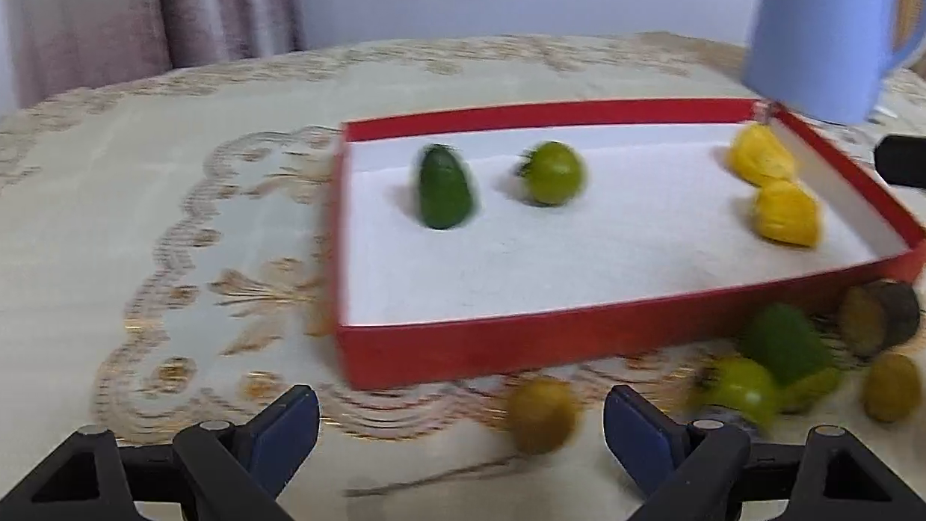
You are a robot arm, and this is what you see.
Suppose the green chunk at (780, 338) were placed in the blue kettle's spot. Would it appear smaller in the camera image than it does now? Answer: yes
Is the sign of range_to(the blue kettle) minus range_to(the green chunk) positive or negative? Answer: positive
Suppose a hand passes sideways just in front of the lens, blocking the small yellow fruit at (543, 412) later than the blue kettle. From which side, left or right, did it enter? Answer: right
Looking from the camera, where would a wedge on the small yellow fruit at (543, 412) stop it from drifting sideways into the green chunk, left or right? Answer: right
